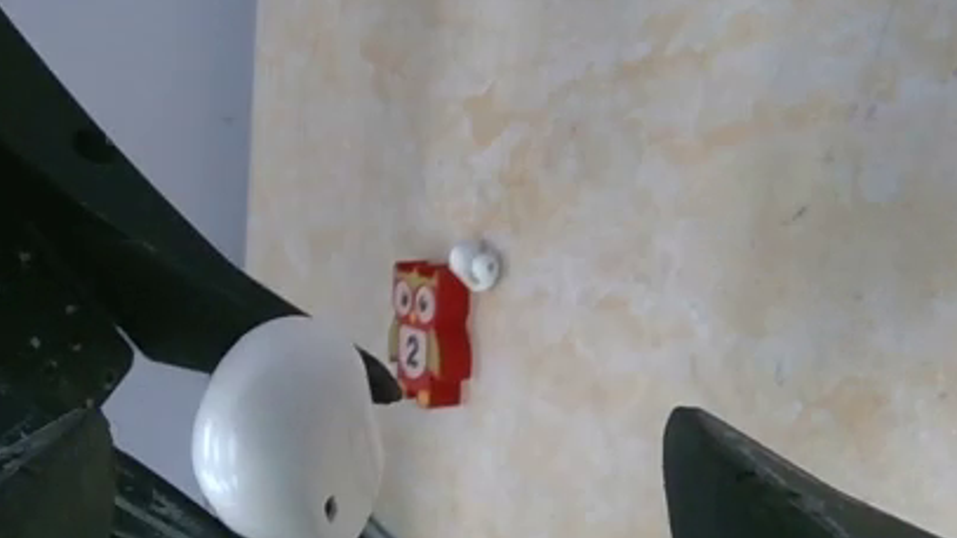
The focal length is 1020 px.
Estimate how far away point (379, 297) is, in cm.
58.7
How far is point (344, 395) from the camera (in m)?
0.189
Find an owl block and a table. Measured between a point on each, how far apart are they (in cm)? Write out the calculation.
Owl block: at (431, 330), depth: about 49.5 cm
Table: at (948, 66), depth: about 27.5 cm
Gap in the image plane: about 16.0 cm
Depth gap = 49.5 - 27.5 = 22.0 cm
Distance = sqrt(gap in the image plane^2 + depth gap^2) = sqrt(16.0^2 + 22.0^2) = 27.2 cm
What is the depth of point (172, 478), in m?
0.858
